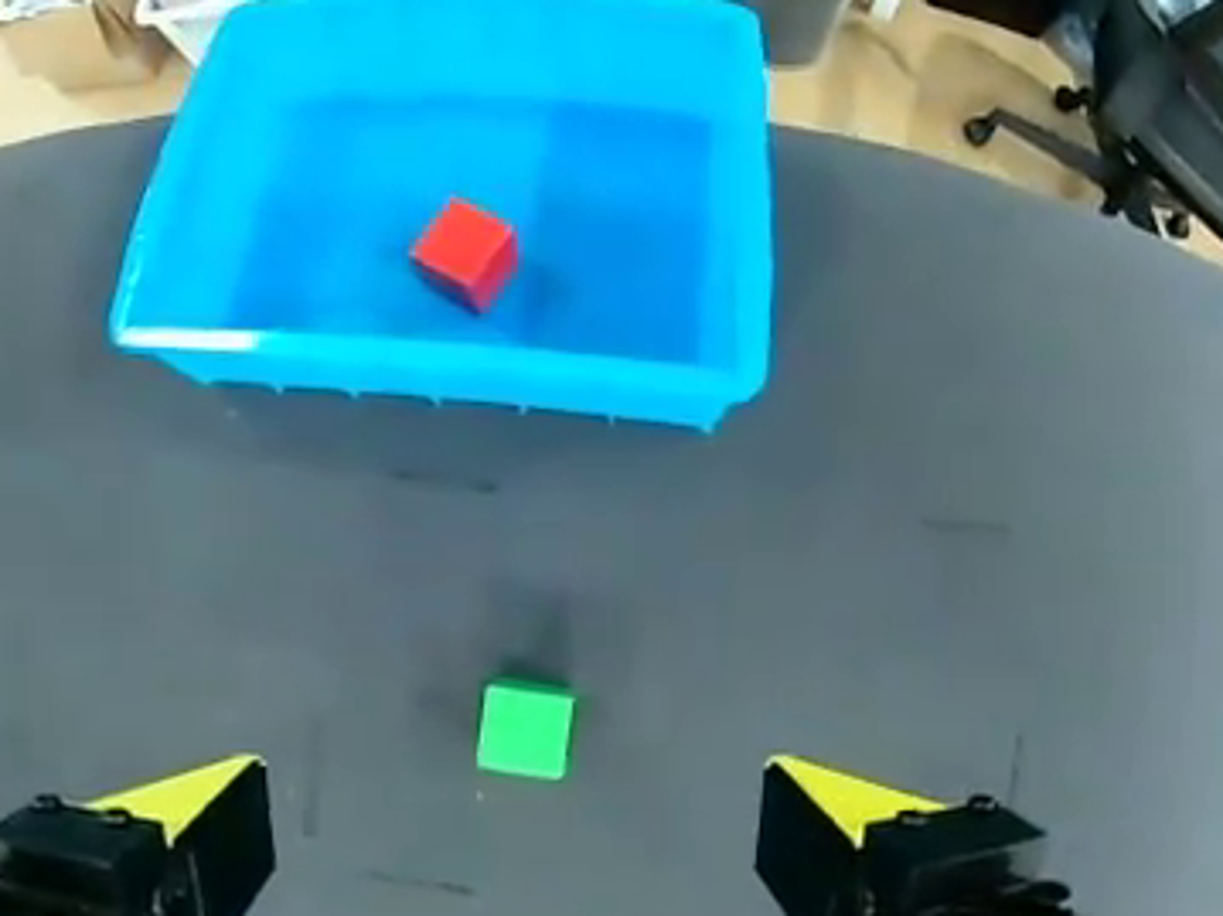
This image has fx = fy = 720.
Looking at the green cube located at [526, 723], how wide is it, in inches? 1.3 inches.
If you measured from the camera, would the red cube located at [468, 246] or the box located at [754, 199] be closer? The box.
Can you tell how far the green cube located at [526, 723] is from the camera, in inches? 9.3 inches.
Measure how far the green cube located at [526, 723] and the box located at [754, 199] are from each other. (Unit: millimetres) 188 millimetres.
